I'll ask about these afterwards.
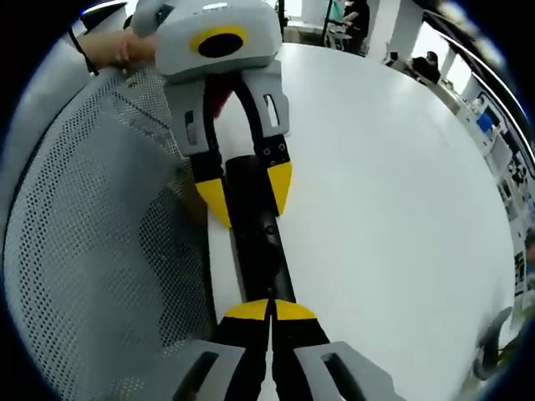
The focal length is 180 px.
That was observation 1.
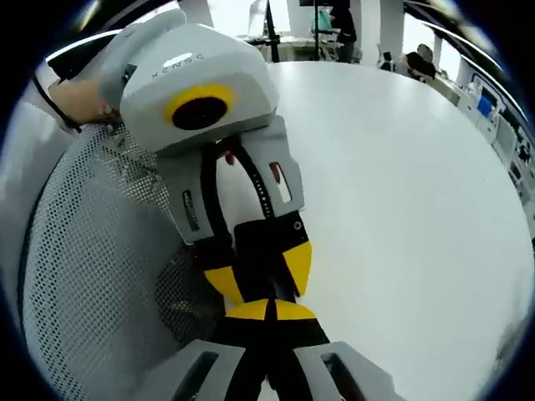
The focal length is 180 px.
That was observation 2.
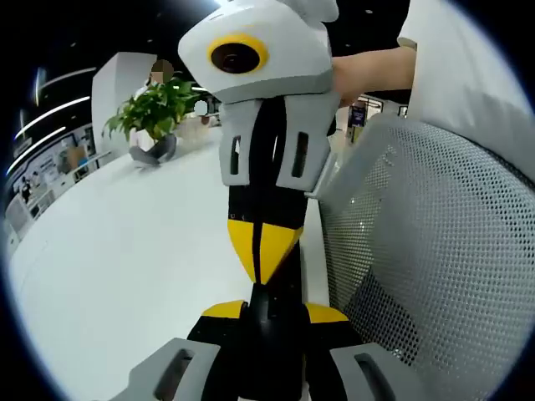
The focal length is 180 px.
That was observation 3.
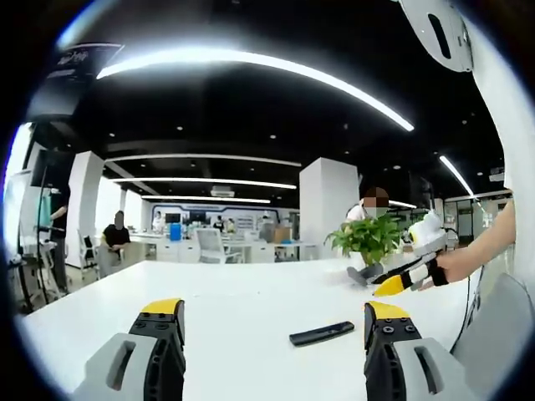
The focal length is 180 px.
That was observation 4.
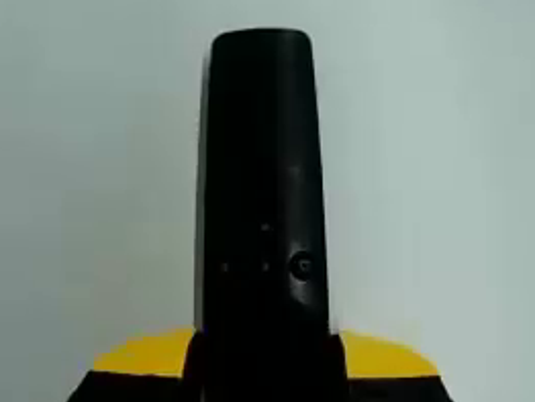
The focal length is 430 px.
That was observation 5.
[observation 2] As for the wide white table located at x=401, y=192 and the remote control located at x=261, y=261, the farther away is the wide white table.
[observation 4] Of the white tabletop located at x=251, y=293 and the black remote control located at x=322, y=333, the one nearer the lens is the black remote control.
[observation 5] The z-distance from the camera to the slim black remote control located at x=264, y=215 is 5.1 inches.
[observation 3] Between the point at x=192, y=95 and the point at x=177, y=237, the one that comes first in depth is the point at x=177, y=237.
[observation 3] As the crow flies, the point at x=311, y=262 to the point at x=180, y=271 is 5.1 inches.
